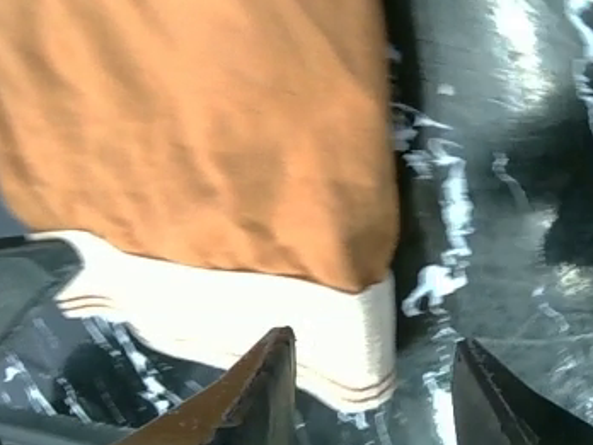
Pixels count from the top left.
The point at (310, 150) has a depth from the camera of 7 in.
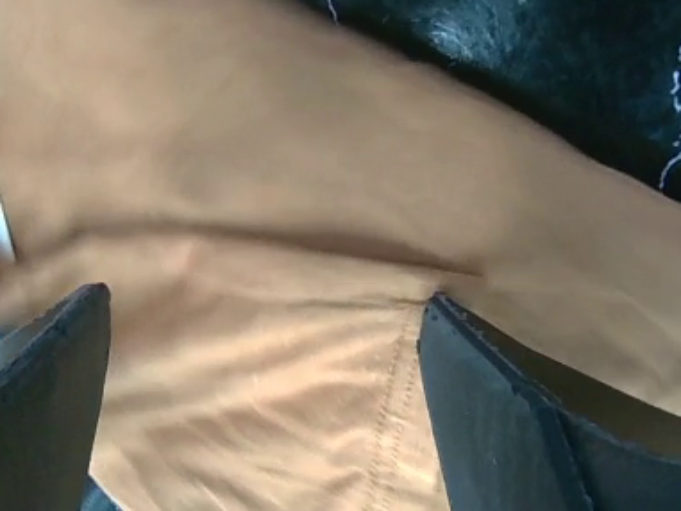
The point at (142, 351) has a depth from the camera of 8 in.
